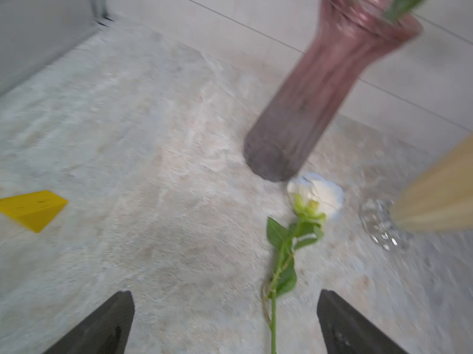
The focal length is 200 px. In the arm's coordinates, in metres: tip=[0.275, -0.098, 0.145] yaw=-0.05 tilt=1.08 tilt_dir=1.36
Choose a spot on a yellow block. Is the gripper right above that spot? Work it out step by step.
Yellow block: pixel (34, 208)
Going straight down, the gripper lands at: (187, 313)
Offset right in the picture ≈ -0.160 m
Offset up in the picture ≈ 0.080 m
Picture right, in the arm's axes = (cos(yaw), sin(yaw)) = (cos(-0.05), sin(-0.05)) = (0.999, -0.050)
Picture up, in the arm's axes = (-sin(yaw), cos(yaw)) = (0.050, 0.999)
Move = offset right × picture right + offset up × picture up = -0.160 × (0.999, -0.050) + 0.080 × (0.050, 0.999) = (-0.156, 0.088) m
New position = tip + move = (0.275, -0.098) + (-0.156, 0.088) = (0.119, -0.010) m
Length of the move = √((-0.156)² + 0.088²) = 0.179 m
Lined up (within 0.02 m)? 0.179 ≥ 0.02, so no
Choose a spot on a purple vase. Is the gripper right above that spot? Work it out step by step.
Purple vase: pixel (356, 37)
Going straight down, the gripper lands at: (187, 313)
Offset right in the picture ≈ 0.113 m
Offset up in the picture ≈ 0.203 m
Picture right, in the arm's axes = (cos(yaw), sin(yaw)) = (cos(-0.05), sin(-0.05)) = (0.999, -0.050)
Picture up, in the arm's axes = (-sin(yaw), cos(yaw)) = (0.050, 0.999)
Move = offset right × picture right + offset up × picture up = 0.113 × (0.999, -0.050) + 0.203 × (0.050, 0.999) = (0.123, 0.197) m
New position = tip + move = (0.275, -0.098) + (0.123, 0.197) = (0.398, 0.099) m
Length of the move = √(0.123² + 0.197²) = 0.232 m
Lined up (within 0.02 m)? 0.232 ≥ 0.02, so no
